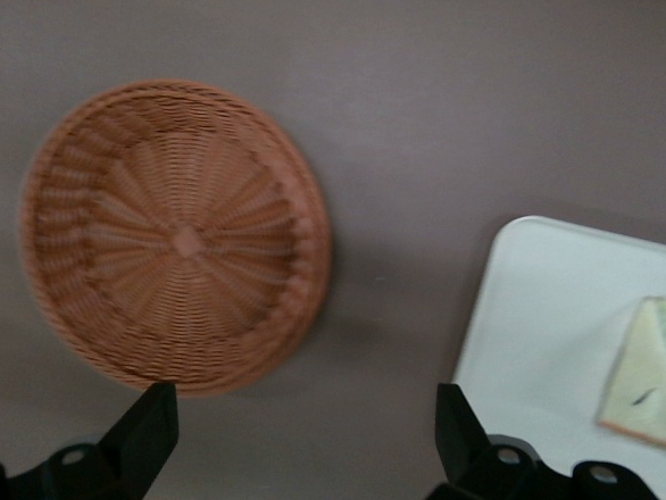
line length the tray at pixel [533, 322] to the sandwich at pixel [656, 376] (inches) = 5
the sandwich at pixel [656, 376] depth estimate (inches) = 17
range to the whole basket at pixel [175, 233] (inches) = 18
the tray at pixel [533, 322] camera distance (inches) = 17
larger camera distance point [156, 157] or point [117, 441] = point [156, 157]
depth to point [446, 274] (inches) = 17
